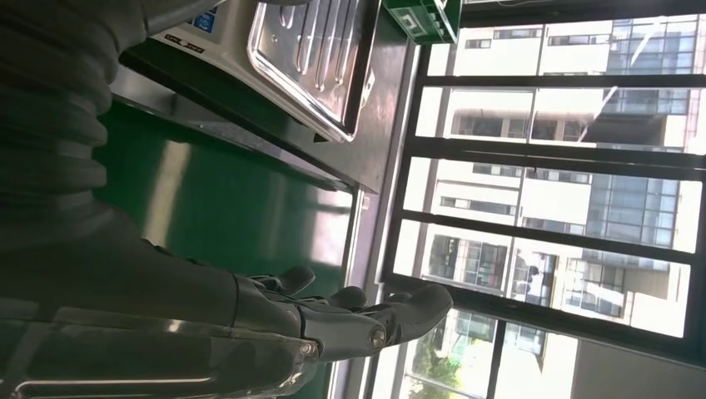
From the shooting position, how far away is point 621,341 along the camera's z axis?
209.1 cm

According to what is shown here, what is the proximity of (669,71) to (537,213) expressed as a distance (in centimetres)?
119.1

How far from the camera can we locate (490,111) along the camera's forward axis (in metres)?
2.744

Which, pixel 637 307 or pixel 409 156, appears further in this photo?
pixel 409 156

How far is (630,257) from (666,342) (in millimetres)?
492

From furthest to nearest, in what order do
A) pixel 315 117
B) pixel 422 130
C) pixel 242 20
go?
pixel 422 130, pixel 315 117, pixel 242 20

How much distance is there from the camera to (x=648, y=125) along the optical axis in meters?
2.258

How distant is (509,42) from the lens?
2779 millimetres

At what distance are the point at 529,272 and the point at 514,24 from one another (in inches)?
75.30

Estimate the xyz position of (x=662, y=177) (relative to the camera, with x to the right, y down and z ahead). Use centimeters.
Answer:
(190.1, -16.4, 217.2)

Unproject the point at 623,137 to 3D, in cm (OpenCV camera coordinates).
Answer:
(176.4, -43.5, 230.7)

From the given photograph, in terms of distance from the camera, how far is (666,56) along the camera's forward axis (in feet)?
7.493

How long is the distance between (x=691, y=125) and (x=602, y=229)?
79.9 cm

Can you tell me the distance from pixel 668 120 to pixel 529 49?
3.353 ft

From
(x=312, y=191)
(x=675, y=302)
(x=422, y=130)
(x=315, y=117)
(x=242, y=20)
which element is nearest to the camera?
(x=242, y=20)

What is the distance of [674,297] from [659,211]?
0.502 m

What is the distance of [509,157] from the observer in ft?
8.570

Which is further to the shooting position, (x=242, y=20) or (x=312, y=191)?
(x=312, y=191)

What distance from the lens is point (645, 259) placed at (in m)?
2.132

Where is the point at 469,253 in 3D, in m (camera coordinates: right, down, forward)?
(0.859, 0.365, 2.624)

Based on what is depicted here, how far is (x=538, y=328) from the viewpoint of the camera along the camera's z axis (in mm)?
2283

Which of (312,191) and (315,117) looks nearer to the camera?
(315,117)

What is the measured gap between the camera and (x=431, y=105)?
9.791 ft
